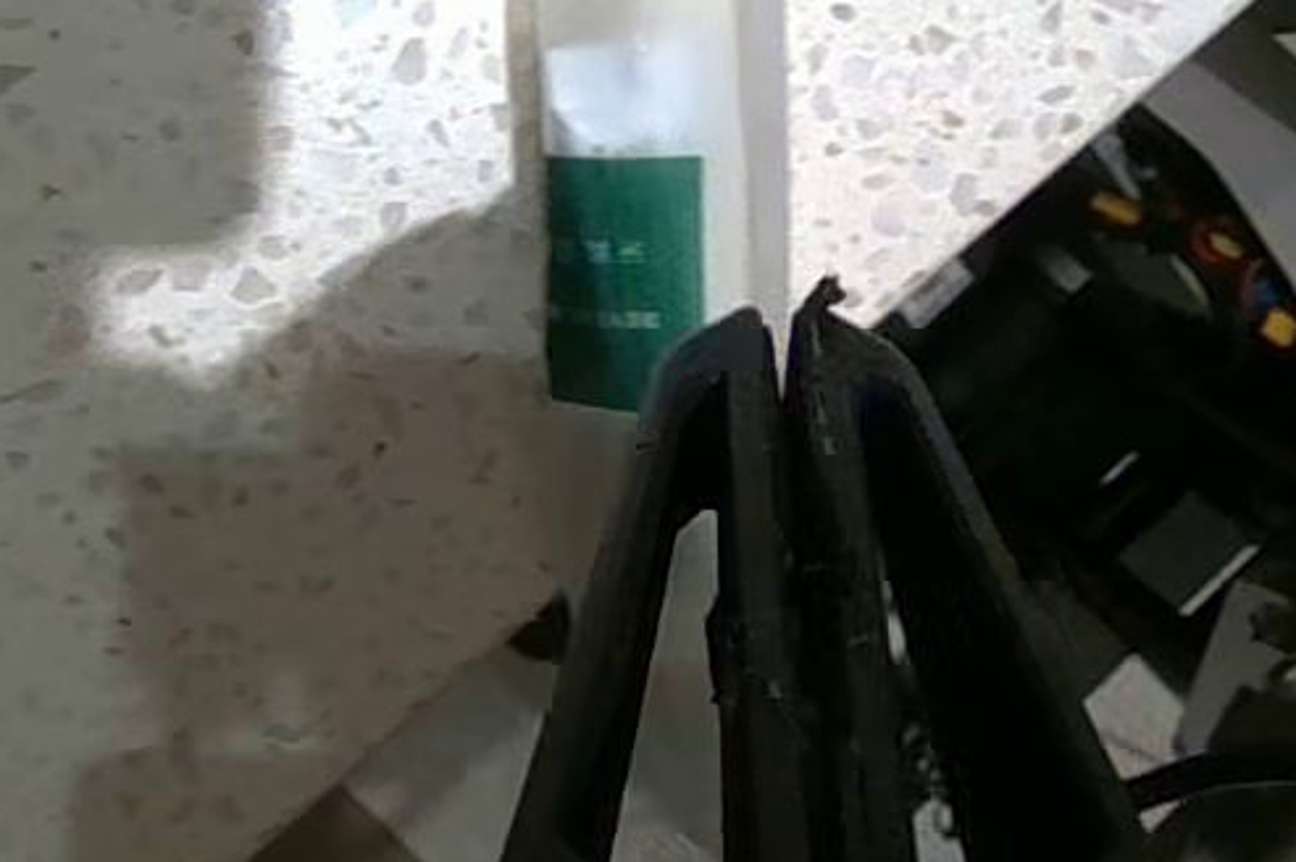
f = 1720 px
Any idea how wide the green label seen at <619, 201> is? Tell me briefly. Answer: About 1.7 centimetres, judging by the image.
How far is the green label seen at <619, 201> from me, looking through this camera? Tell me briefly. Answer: 18.4 centimetres, roughly.
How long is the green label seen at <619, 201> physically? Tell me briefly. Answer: close to 2.7 centimetres
